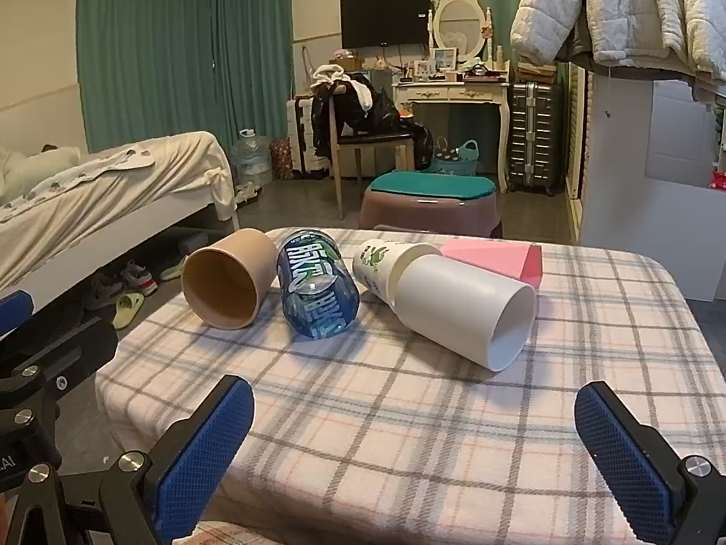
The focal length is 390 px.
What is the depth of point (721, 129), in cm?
224.3
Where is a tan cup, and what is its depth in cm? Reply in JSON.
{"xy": [229, 276], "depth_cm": 41.4}
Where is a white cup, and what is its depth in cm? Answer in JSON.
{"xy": [480, 313], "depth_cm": 26.9}
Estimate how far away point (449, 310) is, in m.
0.286
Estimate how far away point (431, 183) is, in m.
0.953
